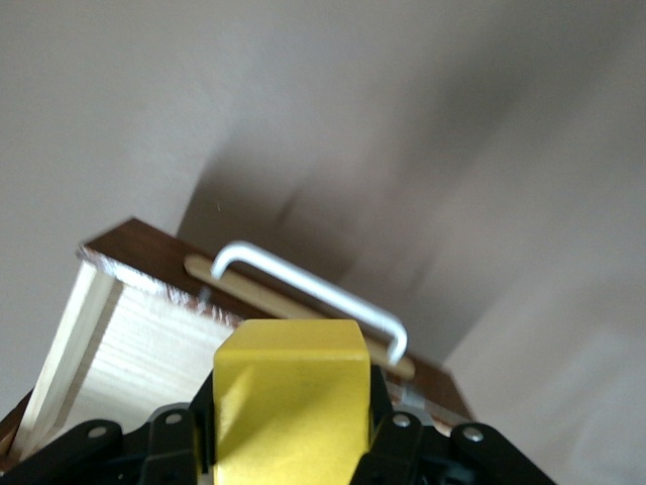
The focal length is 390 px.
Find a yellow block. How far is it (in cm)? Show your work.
Location: (293, 378)
Endpoints: (215, 402), (368, 402)
Size in the image = 368 - 215 = 153 px
Actual size: about 5.1 cm
Depth = focal length * actual size / size in the image = 390 * 5.1 / 153 = 13.0 cm
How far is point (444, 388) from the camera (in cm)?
32.9
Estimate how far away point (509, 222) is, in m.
0.412
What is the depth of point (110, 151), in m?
0.396
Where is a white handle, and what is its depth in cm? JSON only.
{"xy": [243, 252], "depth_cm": 28.3}
